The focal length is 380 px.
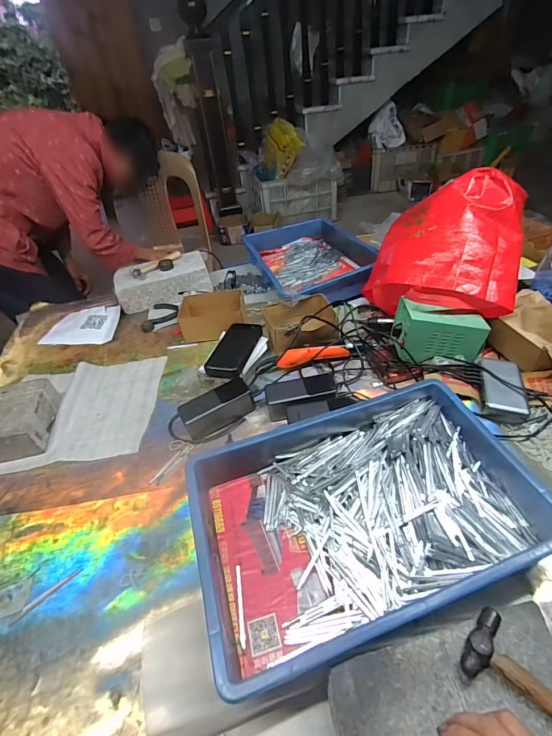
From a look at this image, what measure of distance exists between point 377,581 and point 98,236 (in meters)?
1.165

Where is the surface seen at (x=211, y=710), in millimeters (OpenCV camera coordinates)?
(-65, 354, 408)

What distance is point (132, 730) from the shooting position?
0.411 metres

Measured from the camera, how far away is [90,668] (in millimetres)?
457

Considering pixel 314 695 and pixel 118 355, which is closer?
pixel 314 695

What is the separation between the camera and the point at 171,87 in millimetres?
2133

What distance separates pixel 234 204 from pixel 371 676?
8.660ft

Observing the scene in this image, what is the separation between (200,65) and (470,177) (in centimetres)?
197.9

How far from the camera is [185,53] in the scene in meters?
1.997

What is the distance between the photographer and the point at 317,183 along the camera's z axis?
91.85 inches

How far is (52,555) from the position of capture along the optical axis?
562mm

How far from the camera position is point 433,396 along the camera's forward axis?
62.7cm

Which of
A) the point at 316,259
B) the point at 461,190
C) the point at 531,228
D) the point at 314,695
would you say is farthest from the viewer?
the point at 531,228

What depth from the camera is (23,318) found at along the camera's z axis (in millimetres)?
1088

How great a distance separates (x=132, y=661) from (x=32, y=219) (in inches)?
46.85

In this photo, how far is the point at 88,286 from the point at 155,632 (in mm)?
1277

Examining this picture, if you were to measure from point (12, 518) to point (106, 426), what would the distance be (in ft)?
0.633

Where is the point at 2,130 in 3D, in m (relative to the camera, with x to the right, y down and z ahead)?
(-0.714, -0.626, 1.012)

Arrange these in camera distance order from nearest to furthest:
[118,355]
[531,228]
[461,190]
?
[461,190] < [118,355] < [531,228]

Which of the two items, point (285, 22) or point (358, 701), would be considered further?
point (285, 22)

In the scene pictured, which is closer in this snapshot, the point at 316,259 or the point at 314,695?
the point at 314,695

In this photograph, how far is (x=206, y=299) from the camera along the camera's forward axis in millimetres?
907

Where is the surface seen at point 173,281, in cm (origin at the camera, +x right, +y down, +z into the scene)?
(-26.8, -23.2, 101.1)
